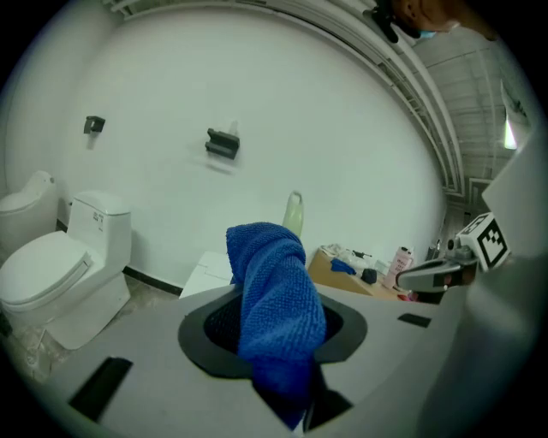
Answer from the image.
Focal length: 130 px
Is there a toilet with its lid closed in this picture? Yes, a white toilet on the left has its lid closed.
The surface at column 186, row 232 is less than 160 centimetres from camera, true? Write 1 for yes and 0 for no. 1
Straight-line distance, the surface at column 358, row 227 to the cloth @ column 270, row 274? The Euclidean distance from the surface at column 358, row 227 to the cloth @ column 270, row 274 measures 107.5 centimetres.
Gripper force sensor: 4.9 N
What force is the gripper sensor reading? 4.9 N
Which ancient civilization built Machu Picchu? Machu Picchu was built by the Inca civilization.
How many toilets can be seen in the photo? Two toilets can be seen on the left side.
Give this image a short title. Gripper holding a blue cloth in a bathroom
